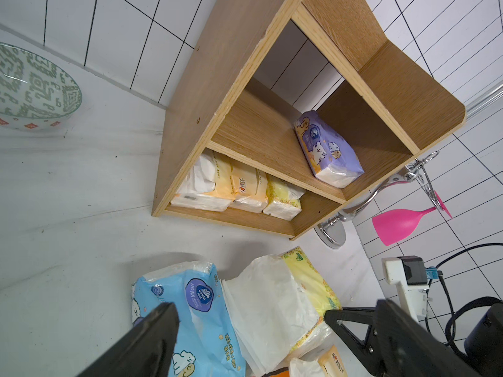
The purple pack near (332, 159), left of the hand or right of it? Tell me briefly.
Going by the photo, right.
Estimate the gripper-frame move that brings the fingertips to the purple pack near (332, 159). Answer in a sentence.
It's 0.109 meters to the right, 0.034 meters down and 0.289 meters forward.
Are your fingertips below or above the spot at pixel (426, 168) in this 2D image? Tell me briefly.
The fingertips appear below the spot at pixel (426, 168) in the 2D image.
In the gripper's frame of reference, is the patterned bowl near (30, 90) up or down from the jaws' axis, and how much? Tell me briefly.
0.070 meters up relative to the gripper axis.
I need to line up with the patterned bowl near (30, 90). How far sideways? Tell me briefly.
Best guess: 0.333 meters to the left.
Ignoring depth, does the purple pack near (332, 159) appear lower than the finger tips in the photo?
No.
